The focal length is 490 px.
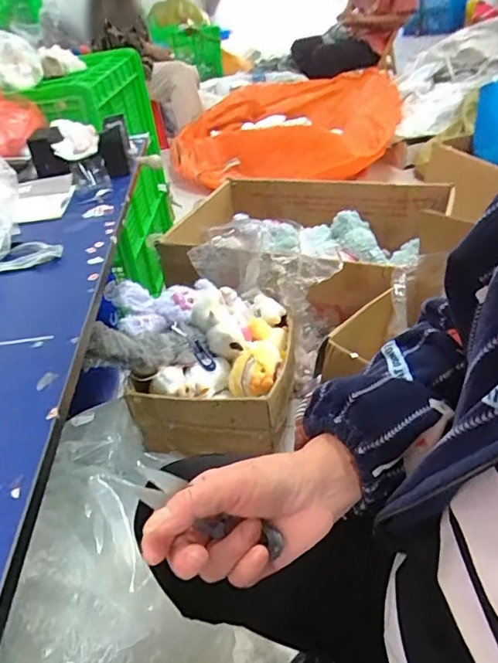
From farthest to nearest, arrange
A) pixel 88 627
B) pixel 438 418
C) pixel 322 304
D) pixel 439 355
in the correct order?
1. pixel 322 304
2. pixel 88 627
3. pixel 439 355
4. pixel 438 418

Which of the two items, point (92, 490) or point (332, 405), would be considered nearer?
point (332, 405)

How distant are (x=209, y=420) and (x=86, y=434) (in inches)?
7.79

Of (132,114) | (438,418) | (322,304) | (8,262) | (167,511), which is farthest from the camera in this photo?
(132,114)

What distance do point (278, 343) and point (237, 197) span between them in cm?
78.2

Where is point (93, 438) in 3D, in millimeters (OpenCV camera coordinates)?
(-252, 174, 792)

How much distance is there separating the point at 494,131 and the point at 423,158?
610 millimetres

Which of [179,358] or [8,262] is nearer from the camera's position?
[8,262]

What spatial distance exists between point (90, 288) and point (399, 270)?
609 mm

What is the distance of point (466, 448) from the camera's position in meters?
0.25

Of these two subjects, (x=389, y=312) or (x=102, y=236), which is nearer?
(x=102, y=236)

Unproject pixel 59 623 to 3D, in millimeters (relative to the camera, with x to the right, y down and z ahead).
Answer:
(-188, 290, 483)

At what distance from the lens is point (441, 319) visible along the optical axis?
38.7 centimetres

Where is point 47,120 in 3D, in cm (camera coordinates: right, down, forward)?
(-40.6, -42.5, 98.4)

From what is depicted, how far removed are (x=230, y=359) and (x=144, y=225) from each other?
69.6cm

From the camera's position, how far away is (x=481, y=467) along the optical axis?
9.30 inches

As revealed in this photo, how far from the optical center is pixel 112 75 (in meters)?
1.25

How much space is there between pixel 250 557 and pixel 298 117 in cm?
261.7

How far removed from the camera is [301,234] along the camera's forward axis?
137.9 cm

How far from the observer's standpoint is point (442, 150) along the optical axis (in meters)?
1.62

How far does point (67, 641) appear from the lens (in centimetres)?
47.3

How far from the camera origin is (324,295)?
1073 mm

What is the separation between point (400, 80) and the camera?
2570 millimetres
